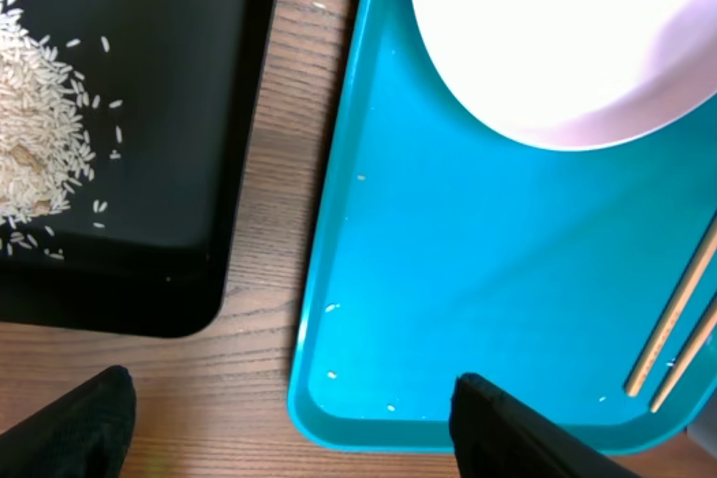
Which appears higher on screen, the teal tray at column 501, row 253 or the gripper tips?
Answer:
the teal tray at column 501, row 253
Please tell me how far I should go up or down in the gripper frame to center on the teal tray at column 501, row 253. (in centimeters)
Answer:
5 cm down
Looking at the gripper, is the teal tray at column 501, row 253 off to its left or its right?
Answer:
right
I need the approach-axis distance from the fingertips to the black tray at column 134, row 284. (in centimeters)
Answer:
13 cm
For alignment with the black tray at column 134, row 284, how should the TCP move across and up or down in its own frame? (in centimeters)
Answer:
9 cm left, then 6 cm down
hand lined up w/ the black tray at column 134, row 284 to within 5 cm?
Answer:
no
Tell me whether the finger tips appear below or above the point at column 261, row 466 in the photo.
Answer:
above
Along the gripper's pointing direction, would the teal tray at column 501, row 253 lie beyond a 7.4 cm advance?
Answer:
yes
